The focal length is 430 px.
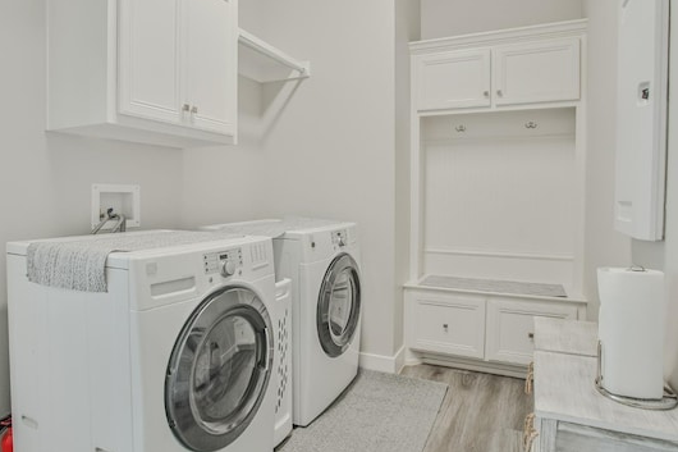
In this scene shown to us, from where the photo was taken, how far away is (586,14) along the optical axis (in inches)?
107

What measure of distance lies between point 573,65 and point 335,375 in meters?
2.42

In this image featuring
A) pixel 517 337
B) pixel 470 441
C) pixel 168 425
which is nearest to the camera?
pixel 168 425

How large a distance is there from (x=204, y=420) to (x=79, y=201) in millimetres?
1146

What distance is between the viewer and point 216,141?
225cm

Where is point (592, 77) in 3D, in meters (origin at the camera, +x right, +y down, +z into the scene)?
(1.46, -0.86, 2.47)

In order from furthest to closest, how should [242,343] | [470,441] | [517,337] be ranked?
1. [517,337]
2. [470,441]
3. [242,343]

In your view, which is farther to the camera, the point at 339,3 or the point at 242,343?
the point at 339,3

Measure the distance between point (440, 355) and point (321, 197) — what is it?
142cm

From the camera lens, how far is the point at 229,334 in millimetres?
1597

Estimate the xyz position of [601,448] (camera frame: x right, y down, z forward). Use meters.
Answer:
(0.62, 0.53, 1.05)

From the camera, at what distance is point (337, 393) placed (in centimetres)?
253

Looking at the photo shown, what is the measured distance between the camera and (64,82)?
1742mm

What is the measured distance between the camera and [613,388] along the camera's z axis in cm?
115

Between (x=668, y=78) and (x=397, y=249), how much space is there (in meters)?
1.91

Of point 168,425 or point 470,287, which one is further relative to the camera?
point 470,287

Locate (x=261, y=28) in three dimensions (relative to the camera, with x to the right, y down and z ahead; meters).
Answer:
(-0.59, -1.50, 3.22)

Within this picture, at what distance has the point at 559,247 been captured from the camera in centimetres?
308

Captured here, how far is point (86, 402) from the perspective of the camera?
1405 mm

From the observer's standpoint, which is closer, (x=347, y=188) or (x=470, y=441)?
(x=470, y=441)

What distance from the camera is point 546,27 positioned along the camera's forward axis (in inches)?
108

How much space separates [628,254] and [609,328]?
67cm

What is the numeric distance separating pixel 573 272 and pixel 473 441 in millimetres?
1423
